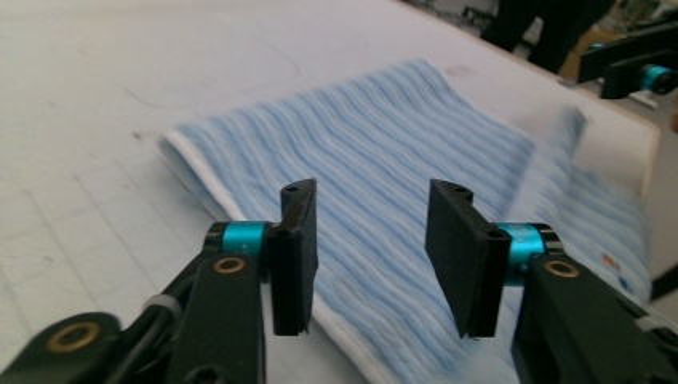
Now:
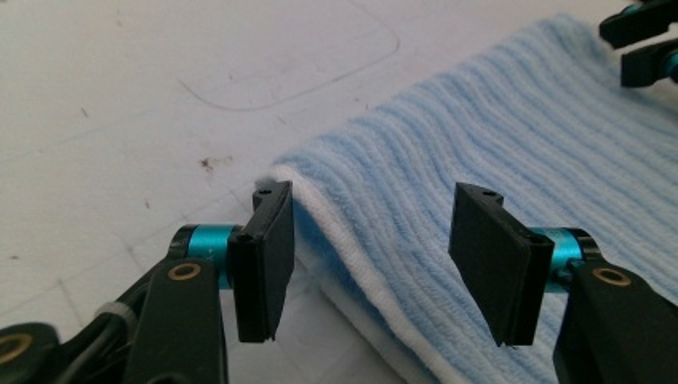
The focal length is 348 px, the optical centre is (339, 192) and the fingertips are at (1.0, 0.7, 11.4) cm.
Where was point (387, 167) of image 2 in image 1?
[248, 137]
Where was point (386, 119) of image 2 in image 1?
[258, 111]
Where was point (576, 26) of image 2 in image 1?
[430, 69]
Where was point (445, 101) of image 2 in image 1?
[313, 106]
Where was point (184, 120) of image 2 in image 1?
[125, 111]
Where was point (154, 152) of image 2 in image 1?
[101, 128]
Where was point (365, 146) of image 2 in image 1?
[234, 124]
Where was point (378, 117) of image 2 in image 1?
[253, 109]
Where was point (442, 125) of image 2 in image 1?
[302, 119]
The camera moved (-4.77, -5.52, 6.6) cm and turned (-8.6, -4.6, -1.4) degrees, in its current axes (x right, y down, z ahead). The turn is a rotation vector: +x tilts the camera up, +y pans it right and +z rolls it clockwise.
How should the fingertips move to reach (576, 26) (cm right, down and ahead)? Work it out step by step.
Match in image 1: (430, 69)
Lens distortion: small
With the camera's turn undone = (430, 69) rotated by (8.6, 4.6, 1.4) degrees = (472, 5)
Shift in x = 472 − 576 = -104 px
Pixels from centre = 472 − 339 = 133 px
Depth = (focal length × move right − pixels from centre × move ahead) ÷ shift = (348 × (-4.77) − 133 × 6.6) ÷ (-104) = (-1659.96 − 877.8) ÷ (-104) = -2537.76 ÷ (-104) = 24.4 cm
Right of the camera ≈ 16.8 cm
Down from the camera ≈ -11.8 cm
Offset = (right, down, depth) − fingertips = (16.8, -11.8, 24.4) − (1.0, 0.7, 11.4) = (15.8, -12.5, 13.0) cm
Between the fingers? no
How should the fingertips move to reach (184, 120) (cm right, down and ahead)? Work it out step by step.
Match in image 1: (125, 111)
Lens distortion: small
With the camera's turn undone = (125, 111) rotated by (8.6, 4.6, 1.4) degrees = (155, 54)
Shift in y = 54 − 120 = -66 px
Pixels from centre = 54 − 192 = -138 px
Depth = (focal length × move down − pixels from centre × move ahead) ÷ shift = (348 × (-5.52) − (-138) × 6.6) ÷ (-66) = (-1920.96 − (-910.8)) ÷ (-66) = -1010.16 ÷ (-66) = 15.3 cm
Right of the camera = (x − centre x) × depth ÷ focal length = (184 − 339) × 15.3 ÷ 348 = -6.8 cm
Down from the camera = (y − centre y) × depth ÷ focal length = (120 − 192) × 15.3 ÷ 348 = -3.2 cm
Offset = (right, down, depth) − fingertips = (-6.8, -3.2, 15.3) − (1.0, 0.7, 11.4) = (-7.8, -3.9, 3.9) cm
Between the fingers? no
